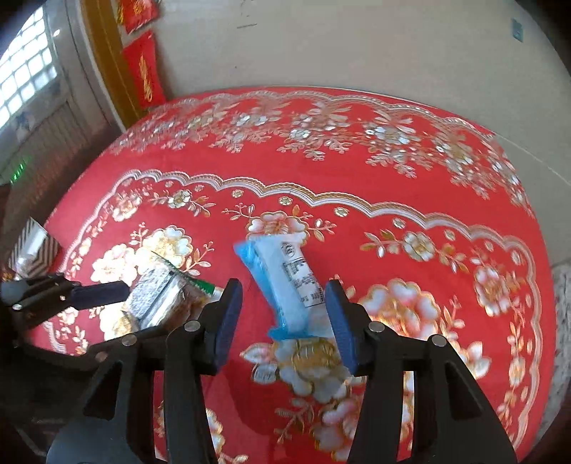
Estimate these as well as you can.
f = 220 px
Question: Distance, the spot at (332, 181) to the spot at (140, 142)? Measure in centimeters. Reply in plain English.
Answer: I'd say 38.5 cm.

Question: Order the spot at (332, 181) and the spot at (306, 407) by distance to the camera: which is closest? Reply in plain English.
Answer: The spot at (306, 407) is closer to the camera.

Question: Under 14 cm from the camera, the spot at (140, 142)? Return a boolean.
Answer: false

Question: The spot at (235, 351) and the spot at (260, 144): which one is nearer to the camera? Reply in plain English.
Answer: It looks like the spot at (235, 351) is nearer.

Question: Tell me the distance from the viewpoint to the spot at (168, 117). Measure in centimeters. Reply in plain English.
Answer: The spot at (168, 117) sits about 39.7 cm away.

Question: Let me check the distance from the spot at (230, 209) to the spot at (168, 117). Measure in centimeters. Reply in plain English.
Answer: Roughly 37.2 cm in a straight line.

